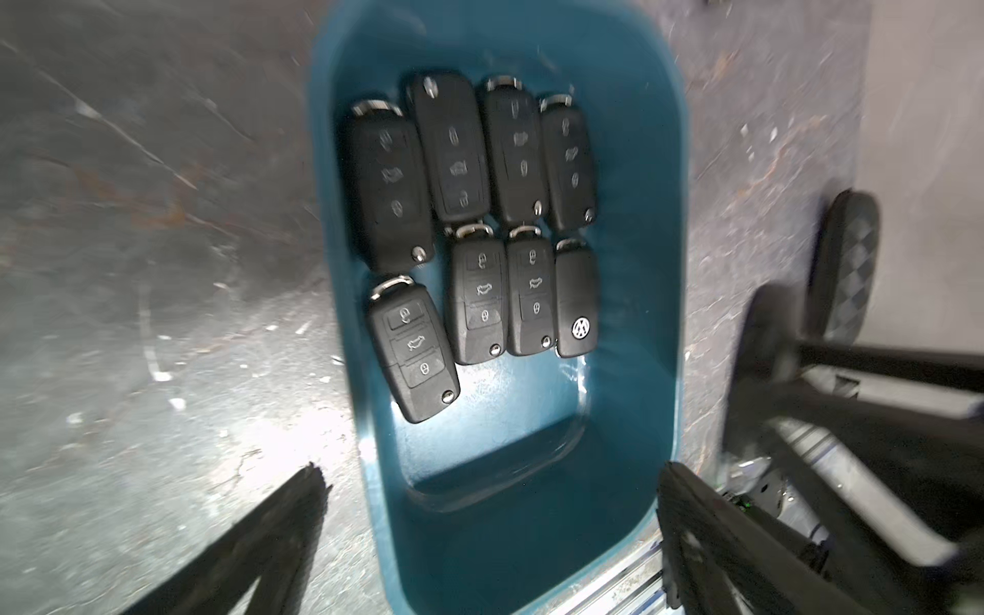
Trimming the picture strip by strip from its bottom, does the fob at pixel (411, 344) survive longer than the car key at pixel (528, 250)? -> no
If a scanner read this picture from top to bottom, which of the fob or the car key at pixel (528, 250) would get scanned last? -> the fob
